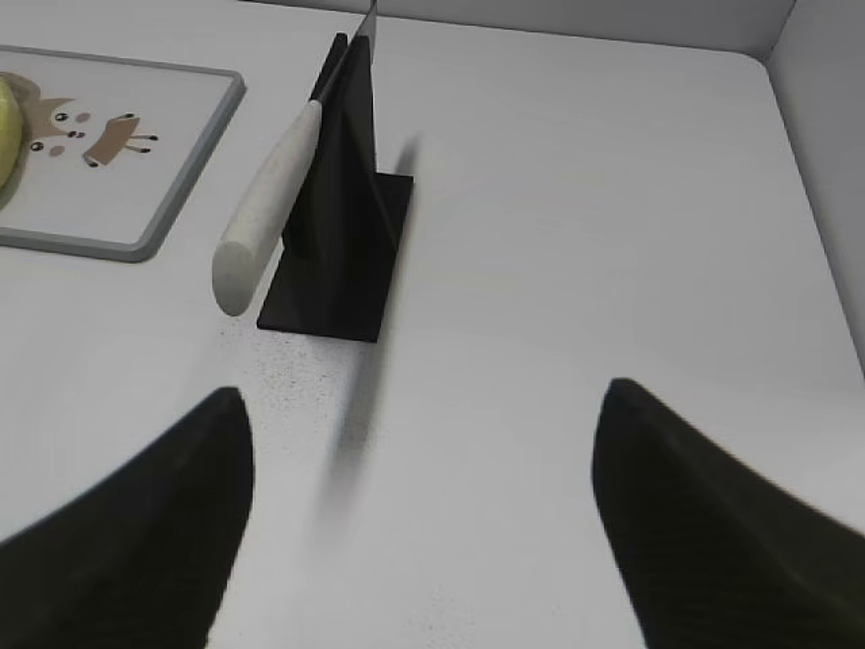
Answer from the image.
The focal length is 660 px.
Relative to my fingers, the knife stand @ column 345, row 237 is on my left.
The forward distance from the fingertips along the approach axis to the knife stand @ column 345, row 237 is 0.296 meters.
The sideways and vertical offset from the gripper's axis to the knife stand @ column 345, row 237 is 0.047 meters left and 0.063 meters down.
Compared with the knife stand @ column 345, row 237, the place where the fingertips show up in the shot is lower.
